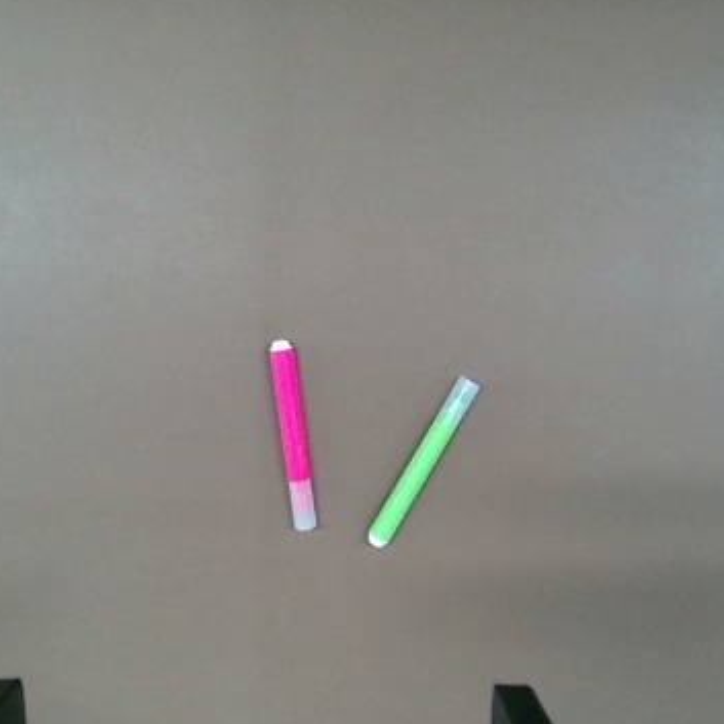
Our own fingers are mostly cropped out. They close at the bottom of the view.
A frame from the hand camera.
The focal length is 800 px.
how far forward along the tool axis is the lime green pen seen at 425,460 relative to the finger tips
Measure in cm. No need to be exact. 38 cm
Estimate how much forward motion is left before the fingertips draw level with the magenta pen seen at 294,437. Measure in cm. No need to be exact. 38 cm
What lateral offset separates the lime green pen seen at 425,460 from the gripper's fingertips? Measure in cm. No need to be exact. 9 cm to the right
